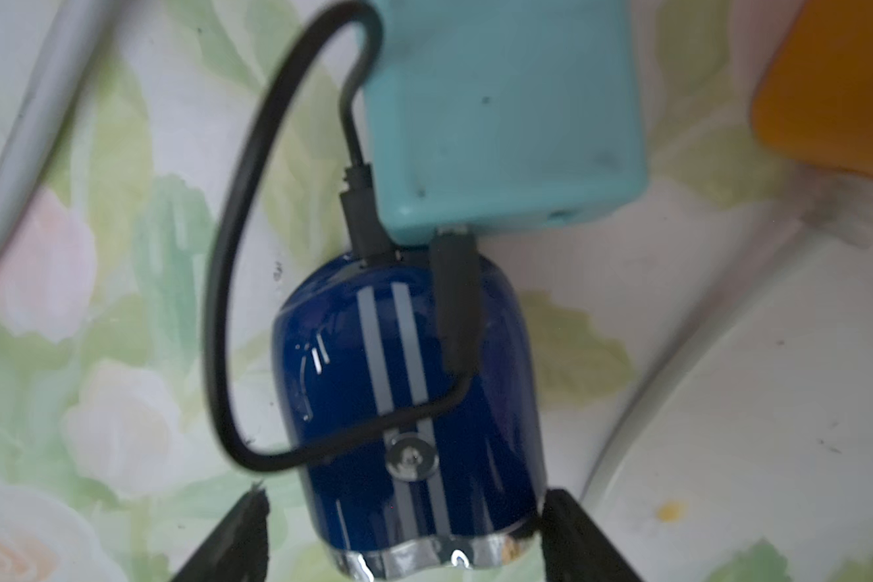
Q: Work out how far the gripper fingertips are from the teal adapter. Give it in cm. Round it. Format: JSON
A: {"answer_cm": 8}
